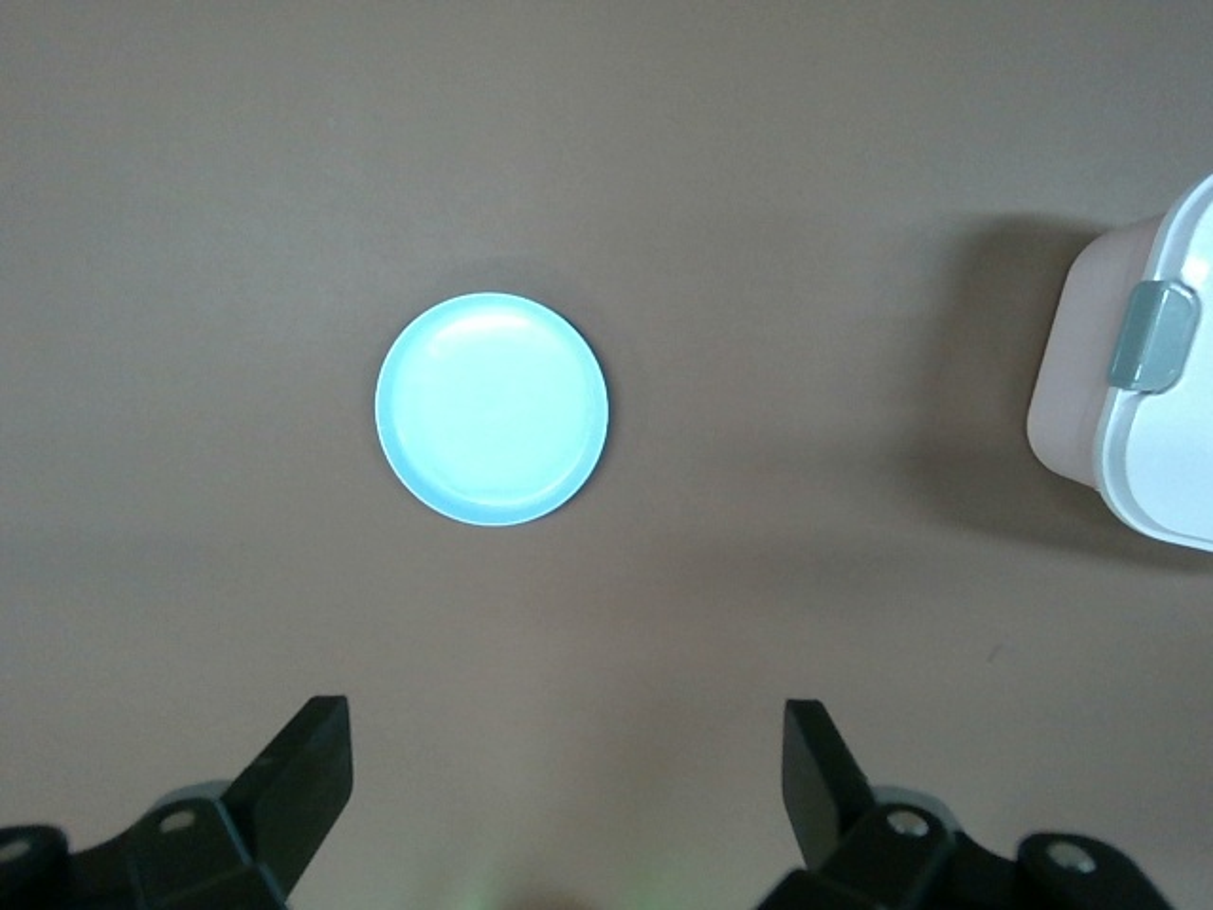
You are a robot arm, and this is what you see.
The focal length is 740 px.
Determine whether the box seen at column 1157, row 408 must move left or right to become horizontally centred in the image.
Left.
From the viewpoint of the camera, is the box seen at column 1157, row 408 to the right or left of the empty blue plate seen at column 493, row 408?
Right.
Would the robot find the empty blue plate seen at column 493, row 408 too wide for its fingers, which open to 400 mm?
No.
